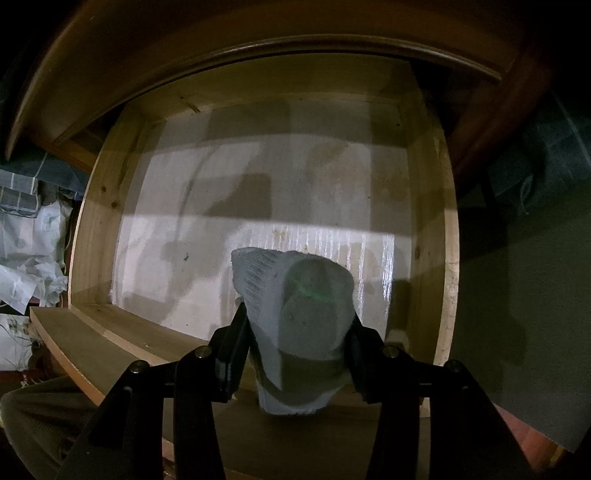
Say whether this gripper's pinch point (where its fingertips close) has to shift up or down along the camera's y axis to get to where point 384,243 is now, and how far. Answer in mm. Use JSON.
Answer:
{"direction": "up", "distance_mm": 44}

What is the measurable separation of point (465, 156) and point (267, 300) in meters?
0.170

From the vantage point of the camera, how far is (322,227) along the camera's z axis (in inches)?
7.65

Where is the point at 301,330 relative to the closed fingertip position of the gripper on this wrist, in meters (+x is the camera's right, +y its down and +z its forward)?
(0.002, -0.003, -0.035)

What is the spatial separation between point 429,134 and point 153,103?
321 mm

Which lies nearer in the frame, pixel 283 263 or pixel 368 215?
pixel 283 263

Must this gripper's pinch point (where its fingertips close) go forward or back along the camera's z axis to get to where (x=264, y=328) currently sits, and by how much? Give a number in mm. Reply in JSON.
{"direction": "back", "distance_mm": 32}

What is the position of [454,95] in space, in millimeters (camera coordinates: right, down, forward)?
(113, -110, 101)

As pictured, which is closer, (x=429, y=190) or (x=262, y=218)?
(x=429, y=190)

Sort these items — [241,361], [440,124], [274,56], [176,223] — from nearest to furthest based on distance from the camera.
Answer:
[241,361] < [440,124] < [274,56] < [176,223]

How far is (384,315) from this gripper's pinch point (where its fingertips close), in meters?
0.087

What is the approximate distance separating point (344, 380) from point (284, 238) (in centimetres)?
13.0

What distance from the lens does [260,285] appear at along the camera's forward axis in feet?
0.345

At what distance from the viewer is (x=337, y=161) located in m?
0.201

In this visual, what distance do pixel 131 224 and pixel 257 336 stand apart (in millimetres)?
249

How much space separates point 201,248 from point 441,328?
21.2 centimetres

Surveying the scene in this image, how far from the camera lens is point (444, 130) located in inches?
4.93

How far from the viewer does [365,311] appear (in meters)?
0.177

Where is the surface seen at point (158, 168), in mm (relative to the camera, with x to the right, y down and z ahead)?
(-175, -107, 243)

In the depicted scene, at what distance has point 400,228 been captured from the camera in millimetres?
181

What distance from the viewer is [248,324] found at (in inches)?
4.04

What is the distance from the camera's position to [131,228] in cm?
23.8

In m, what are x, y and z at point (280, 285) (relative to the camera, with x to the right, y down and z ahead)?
(-0.005, 0.014, 0.097)

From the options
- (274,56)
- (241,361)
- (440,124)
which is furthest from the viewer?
(274,56)

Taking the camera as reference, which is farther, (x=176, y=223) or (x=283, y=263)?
(x=176, y=223)

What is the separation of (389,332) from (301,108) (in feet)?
0.795

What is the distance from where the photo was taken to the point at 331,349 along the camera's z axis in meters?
0.095
